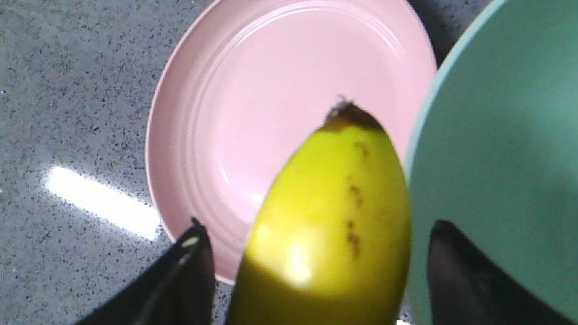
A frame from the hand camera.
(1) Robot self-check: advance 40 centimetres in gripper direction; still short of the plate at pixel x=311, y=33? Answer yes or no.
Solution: no
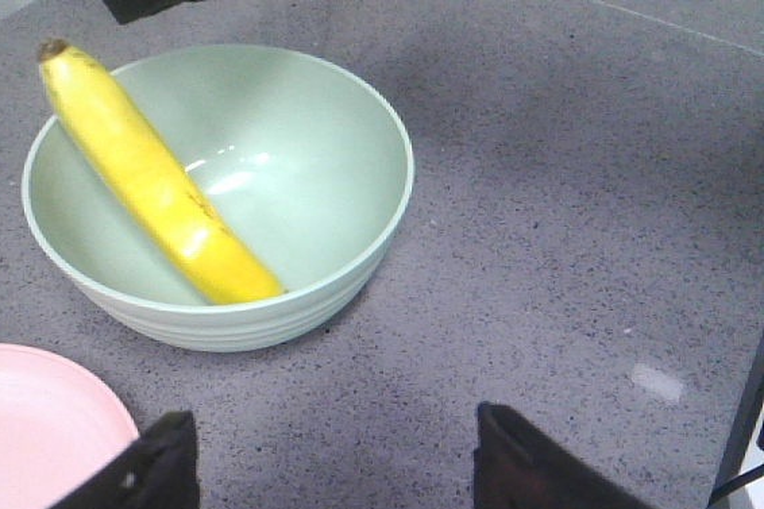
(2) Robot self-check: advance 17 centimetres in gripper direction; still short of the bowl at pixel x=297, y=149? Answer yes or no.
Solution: yes
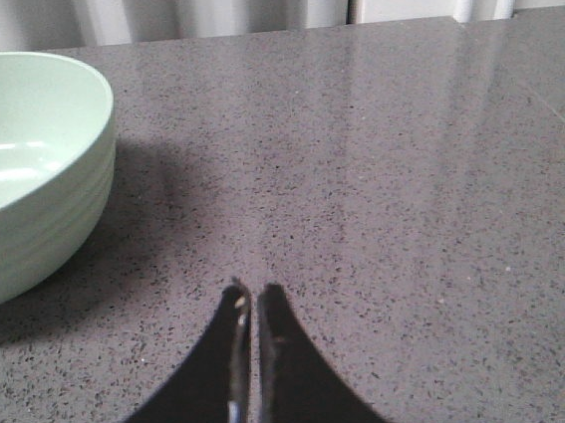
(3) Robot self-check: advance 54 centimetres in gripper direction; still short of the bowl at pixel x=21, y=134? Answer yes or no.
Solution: no
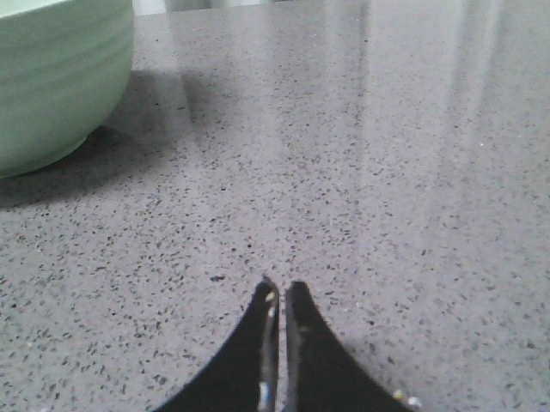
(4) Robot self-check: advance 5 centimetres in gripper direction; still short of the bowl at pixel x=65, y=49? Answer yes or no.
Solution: yes
